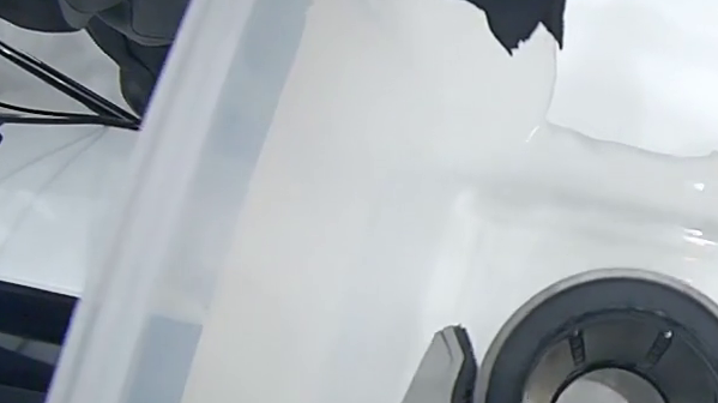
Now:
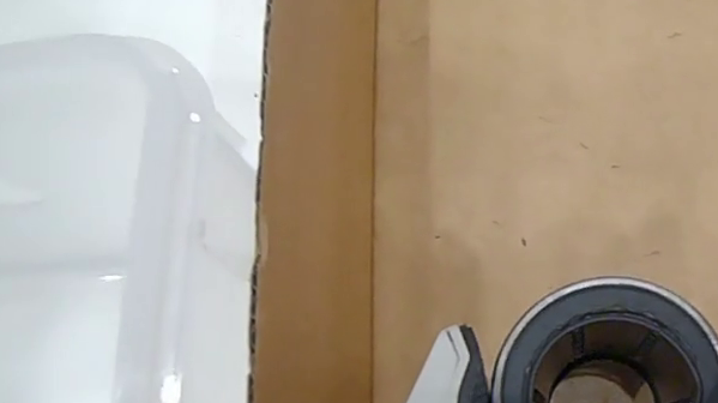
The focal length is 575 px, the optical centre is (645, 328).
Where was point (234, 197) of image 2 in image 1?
out of view
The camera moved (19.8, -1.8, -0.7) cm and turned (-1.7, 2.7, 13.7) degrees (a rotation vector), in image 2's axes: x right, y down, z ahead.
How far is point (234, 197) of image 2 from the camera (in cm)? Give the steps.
In image 1: out of view, so can't triangulate
Depth by eye ≈ 12.1 cm
